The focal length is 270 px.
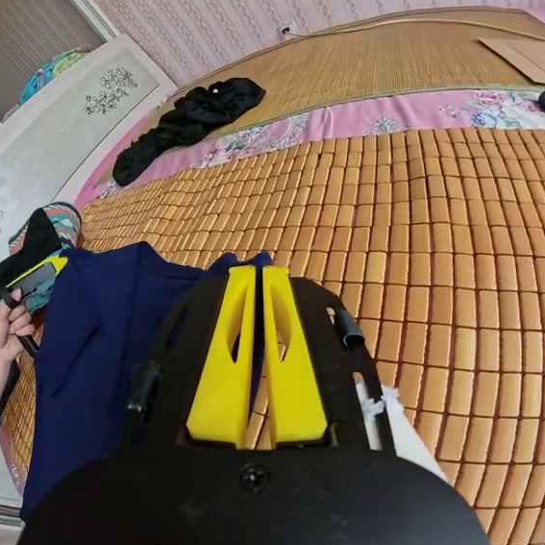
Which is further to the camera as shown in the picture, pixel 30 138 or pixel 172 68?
pixel 172 68

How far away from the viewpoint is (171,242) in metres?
0.50

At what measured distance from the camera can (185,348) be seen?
0.08 m

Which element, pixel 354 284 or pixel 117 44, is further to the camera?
pixel 117 44

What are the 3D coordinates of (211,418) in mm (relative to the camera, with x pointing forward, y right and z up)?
(60, -15, -36)

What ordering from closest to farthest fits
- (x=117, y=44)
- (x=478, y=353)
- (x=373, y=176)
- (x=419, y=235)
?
(x=478, y=353) < (x=419, y=235) < (x=373, y=176) < (x=117, y=44)

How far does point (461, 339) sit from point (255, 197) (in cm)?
37.6

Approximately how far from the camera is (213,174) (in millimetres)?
574

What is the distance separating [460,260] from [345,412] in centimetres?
27.9

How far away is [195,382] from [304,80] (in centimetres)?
86.9

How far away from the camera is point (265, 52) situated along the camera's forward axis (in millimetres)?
1071

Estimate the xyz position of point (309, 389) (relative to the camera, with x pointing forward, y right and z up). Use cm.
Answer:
(6.8, 1.0, -3.1)

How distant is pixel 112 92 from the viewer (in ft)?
3.63

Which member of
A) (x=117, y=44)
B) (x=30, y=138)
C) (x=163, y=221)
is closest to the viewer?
(x=163, y=221)

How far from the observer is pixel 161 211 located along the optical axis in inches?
22.77

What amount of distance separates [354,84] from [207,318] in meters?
0.71

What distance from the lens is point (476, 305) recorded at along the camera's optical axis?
9.08 inches

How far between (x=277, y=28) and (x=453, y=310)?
1.50 metres

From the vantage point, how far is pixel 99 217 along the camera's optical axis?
0.78 meters

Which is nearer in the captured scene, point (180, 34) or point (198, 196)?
point (198, 196)

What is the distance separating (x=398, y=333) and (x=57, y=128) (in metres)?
1.51

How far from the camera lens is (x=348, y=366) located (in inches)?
2.90

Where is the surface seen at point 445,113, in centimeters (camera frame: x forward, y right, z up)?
(38.6, 32.1, 28.4)
